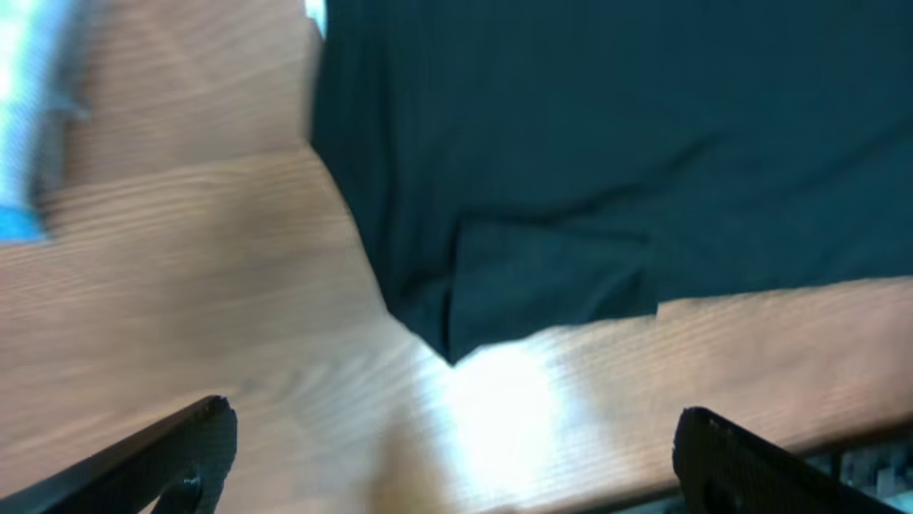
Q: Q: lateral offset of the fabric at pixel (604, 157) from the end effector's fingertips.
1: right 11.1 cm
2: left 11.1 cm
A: 1
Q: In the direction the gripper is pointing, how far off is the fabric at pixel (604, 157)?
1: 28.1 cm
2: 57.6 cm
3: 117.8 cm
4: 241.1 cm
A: 1
